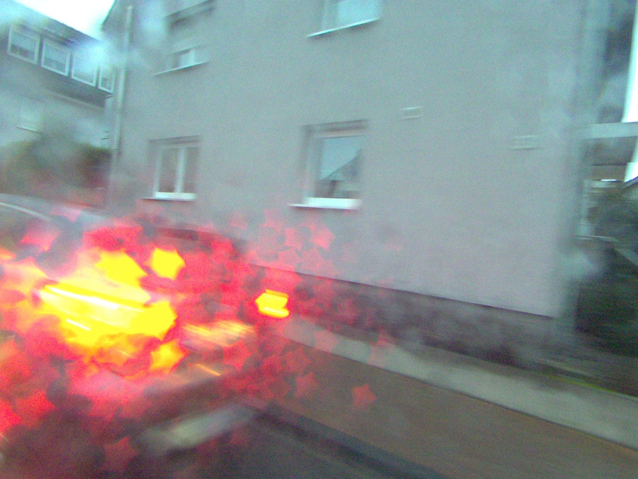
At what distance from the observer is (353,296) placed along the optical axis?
503 centimetres

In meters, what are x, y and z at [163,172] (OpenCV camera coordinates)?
(-3.71, -1.53, 9.66)

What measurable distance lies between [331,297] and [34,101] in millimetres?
19443

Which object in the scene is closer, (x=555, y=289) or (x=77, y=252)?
(x=77, y=252)

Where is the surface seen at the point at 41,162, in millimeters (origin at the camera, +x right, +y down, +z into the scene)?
(-6391, -1702, 9481)

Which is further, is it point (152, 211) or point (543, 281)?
point (152, 211)

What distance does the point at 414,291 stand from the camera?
5236mm

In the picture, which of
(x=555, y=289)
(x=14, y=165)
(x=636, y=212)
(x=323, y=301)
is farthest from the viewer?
(x=14, y=165)

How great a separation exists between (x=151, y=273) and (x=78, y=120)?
67.5ft

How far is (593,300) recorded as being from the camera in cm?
542

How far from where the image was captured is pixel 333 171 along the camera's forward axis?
6677 mm

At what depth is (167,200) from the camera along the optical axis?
8.81 metres

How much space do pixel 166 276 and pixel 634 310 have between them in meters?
6.54

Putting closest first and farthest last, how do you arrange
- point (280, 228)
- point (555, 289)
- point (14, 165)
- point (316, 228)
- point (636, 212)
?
point (555, 289) < point (316, 228) < point (280, 228) < point (636, 212) < point (14, 165)

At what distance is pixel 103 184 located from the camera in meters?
10.1

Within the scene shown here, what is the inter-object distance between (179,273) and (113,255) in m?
0.82

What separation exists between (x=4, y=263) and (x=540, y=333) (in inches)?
190

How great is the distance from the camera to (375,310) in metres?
4.75

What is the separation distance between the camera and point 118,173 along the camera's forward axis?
10043mm

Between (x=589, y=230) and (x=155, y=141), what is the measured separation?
9.58 metres

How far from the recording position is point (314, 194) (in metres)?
6.72

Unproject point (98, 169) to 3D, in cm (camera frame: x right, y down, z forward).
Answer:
(-532, -161, 987)

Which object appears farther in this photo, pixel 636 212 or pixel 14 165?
pixel 14 165
